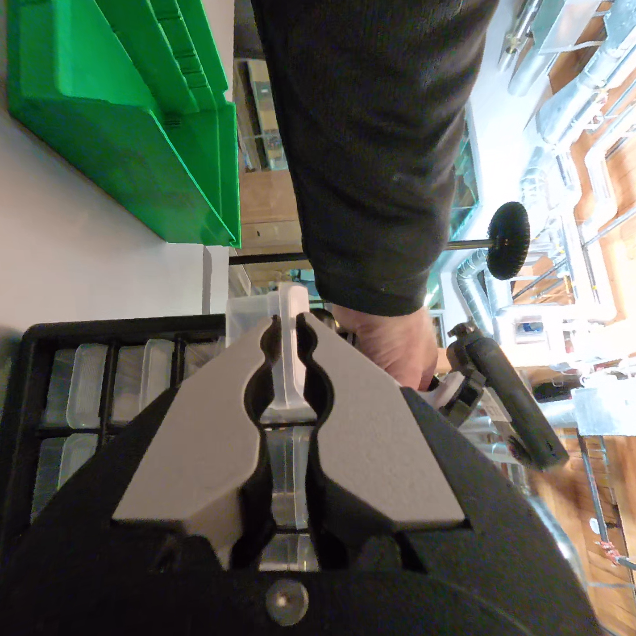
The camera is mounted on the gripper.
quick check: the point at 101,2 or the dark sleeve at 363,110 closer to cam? dark sleeve at 363,110
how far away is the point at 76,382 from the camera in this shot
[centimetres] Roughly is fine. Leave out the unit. 21
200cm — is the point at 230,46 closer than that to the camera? yes
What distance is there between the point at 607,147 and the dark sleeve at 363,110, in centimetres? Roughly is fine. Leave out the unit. 369
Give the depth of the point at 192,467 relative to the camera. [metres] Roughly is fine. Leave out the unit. 0.07
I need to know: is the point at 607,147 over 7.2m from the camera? no
